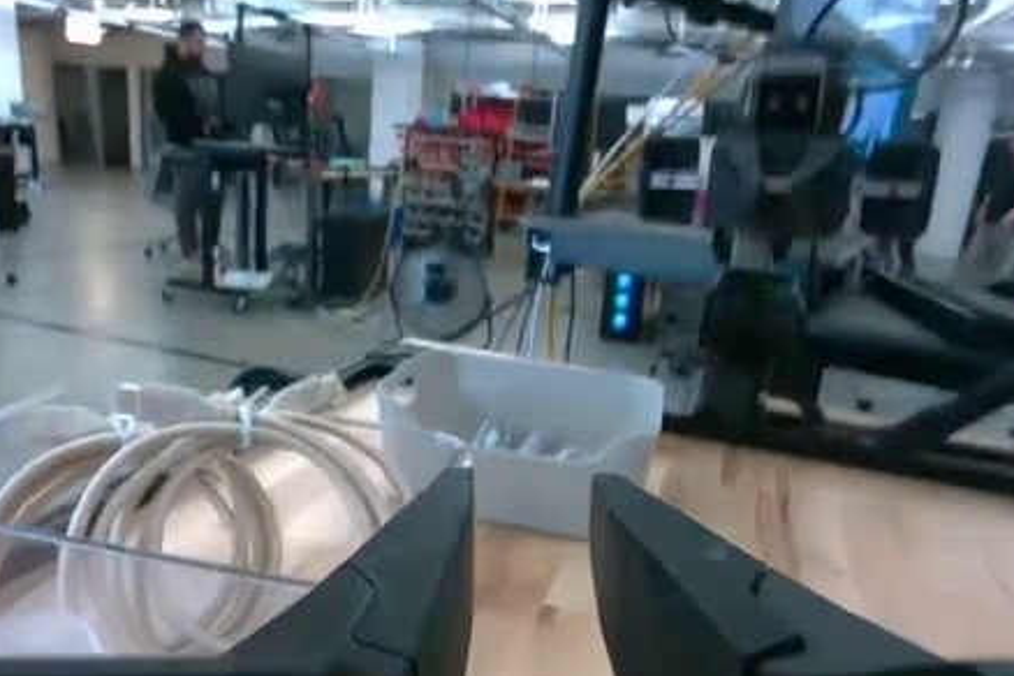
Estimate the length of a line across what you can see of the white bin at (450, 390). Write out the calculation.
Physical size ≈ 18.1 cm
Edge pixels: (379, 421), (647, 463)
Apparent size = √((647 - 379)² + (463 - 421)²) = 271 px
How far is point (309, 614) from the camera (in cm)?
6.6
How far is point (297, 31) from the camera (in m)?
4.223
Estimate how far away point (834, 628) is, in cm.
6.2
